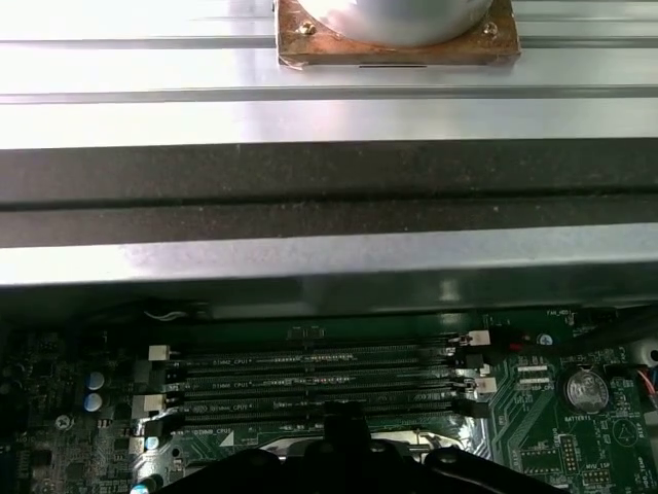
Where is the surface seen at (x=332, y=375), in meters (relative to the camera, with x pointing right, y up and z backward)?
(0.001, -0.057, -0.190)

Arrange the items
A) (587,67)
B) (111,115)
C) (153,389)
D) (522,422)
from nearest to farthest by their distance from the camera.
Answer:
(153,389)
(522,422)
(111,115)
(587,67)

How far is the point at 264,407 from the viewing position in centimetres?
18.5

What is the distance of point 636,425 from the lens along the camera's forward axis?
0.193 meters

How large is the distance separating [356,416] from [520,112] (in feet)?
0.753

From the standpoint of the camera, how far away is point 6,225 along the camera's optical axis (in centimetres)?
5.2

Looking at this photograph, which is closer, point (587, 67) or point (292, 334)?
point (292, 334)

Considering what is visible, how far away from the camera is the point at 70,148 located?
0.054m

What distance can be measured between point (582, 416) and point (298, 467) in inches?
6.38

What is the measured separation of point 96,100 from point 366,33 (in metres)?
0.171

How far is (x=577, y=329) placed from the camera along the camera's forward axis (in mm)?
203

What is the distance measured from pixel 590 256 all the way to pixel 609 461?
0.190 meters

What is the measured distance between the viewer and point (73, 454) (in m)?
0.177

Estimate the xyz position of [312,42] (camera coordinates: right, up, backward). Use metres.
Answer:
(-0.011, 0.131, -0.252)

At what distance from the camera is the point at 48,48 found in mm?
252

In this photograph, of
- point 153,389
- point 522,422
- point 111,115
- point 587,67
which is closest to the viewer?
point 153,389

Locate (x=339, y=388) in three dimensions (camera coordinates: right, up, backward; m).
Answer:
(0.005, -0.063, -0.188)

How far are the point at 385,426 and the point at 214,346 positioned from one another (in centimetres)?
8.7

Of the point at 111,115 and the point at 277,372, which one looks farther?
the point at 111,115

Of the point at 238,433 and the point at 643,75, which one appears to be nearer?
the point at 238,433

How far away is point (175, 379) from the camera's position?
0.181 m

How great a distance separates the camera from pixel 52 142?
0.239 meters

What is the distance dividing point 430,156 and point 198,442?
0.175 m
